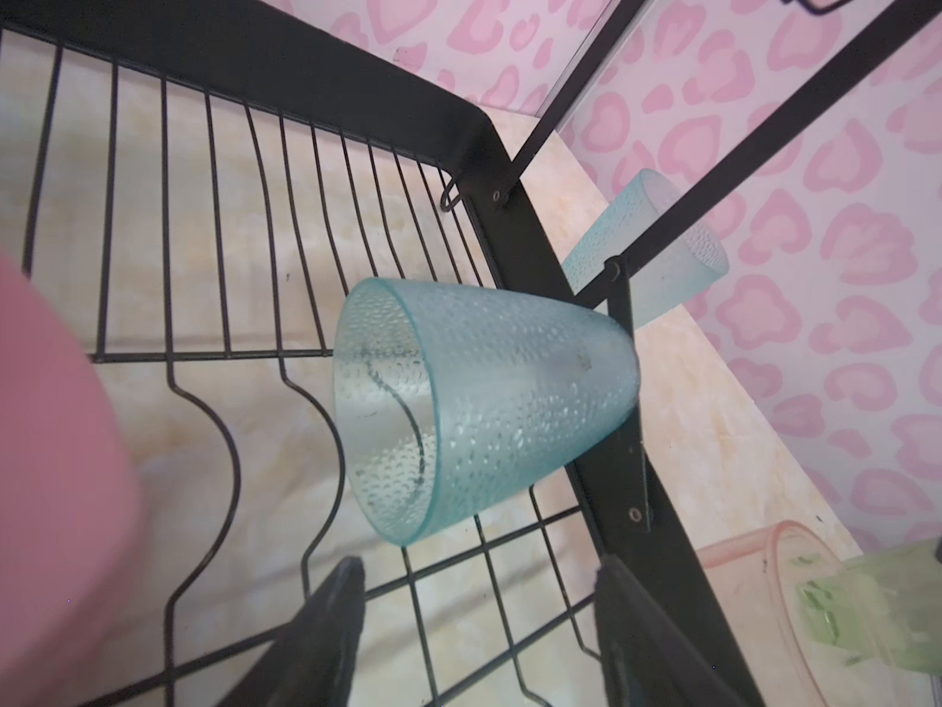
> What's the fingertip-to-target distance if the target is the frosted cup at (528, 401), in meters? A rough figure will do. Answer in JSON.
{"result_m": 0.05}
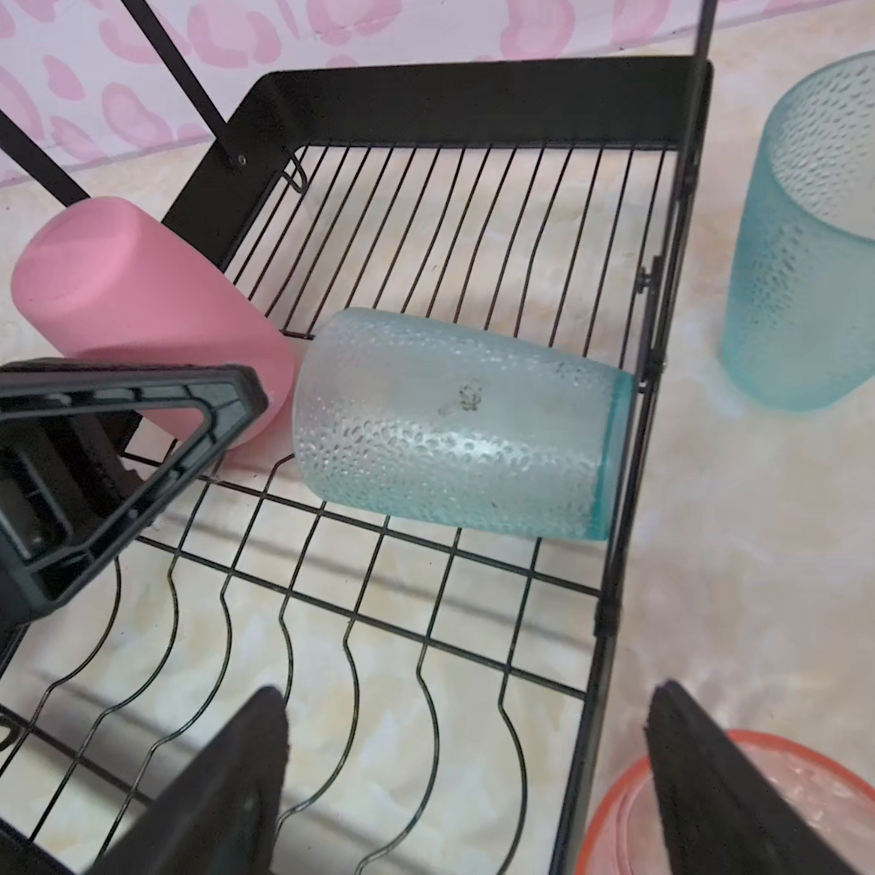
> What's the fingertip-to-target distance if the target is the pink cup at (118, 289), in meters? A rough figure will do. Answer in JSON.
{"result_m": 0.21}
